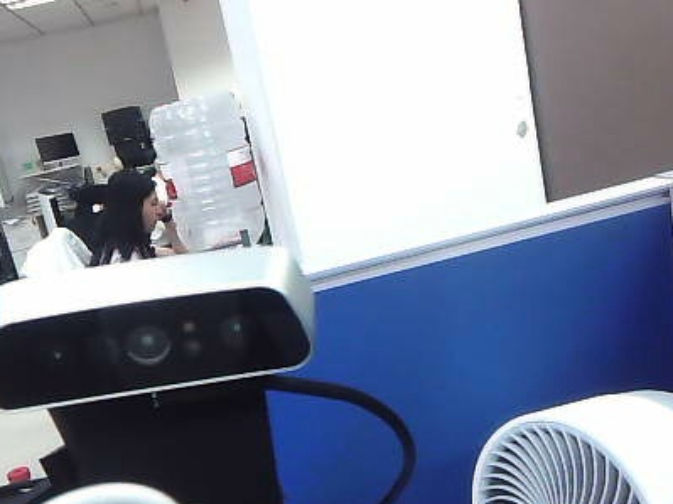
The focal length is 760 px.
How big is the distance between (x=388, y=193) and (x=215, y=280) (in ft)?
5.214

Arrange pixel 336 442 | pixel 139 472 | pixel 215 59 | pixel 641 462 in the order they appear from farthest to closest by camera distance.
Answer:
pixel 215 59, pixel 336 442, pixel 641 462, pixel 139 472

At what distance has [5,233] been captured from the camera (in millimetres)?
4896

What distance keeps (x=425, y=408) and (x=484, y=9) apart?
1239 millimetres

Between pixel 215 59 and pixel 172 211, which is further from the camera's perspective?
pixel 215 59

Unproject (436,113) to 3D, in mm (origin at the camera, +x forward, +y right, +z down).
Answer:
(1750, 219, -307)

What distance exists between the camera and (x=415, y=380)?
29.36 inches

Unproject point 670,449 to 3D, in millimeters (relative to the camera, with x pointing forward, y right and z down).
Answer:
(595, 248, 148)

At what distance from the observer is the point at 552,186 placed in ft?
6.229

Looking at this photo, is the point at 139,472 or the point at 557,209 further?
the point at 557,209

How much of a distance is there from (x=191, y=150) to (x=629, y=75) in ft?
3.299

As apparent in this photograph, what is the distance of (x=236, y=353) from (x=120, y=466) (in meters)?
0.048

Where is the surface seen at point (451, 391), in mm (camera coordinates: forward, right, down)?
(755, 111, 136)

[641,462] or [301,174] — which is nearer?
[641,462]

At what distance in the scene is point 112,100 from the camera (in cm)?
524.8

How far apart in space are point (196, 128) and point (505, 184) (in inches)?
28.82

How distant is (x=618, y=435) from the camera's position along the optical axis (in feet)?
1.963

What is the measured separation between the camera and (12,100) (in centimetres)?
506.4

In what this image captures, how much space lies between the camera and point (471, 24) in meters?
1.750

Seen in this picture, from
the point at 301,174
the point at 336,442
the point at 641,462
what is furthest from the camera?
the point at 301,174

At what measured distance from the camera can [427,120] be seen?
5.729 feet

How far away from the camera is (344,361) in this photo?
72.8 cm

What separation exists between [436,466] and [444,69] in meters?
1.166
